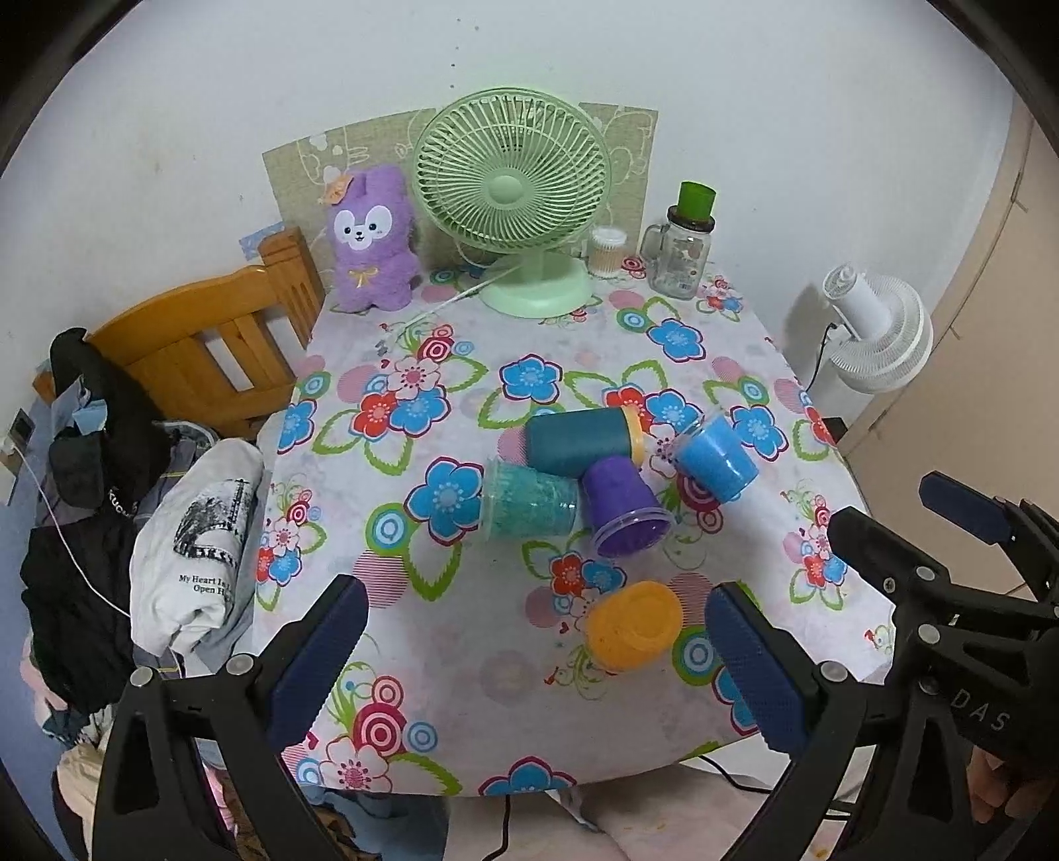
- If the image were flipped left-to-right, on which side of the purple plush toy would the purple cup at column 627, row 518 be, right or left?
= left
- If the photo is cropped starting at the lower edge, would the blue cup at column 711, row 455 be removed before the purple plush toy?
= yes
- Using a heat-style depth colormap where near is light and far is dark, would the purple cup at column 627, row 518 or the purple plush toy be the darker patch? Answer the purple cup at column 627, row 518 or the purple plush toy.
= the purple plush toy
- Would a hand coming straight in from the right edge of the frame pass the purple plush toy's horizontal position before reaching the blue cup at column 711, row 455's?
= no
- If the purple cup at column 627, row 518 and the purple plush toy were towed in a line straight toward the camera, would the purple cup at column 627, row 518 be in front?
= yes
- Were the photo printed and hung upside down on a wall, which of the purple plush toy or the blue cup at column 711, row 455 would be seen nearer the floor?
= the purple plush toy
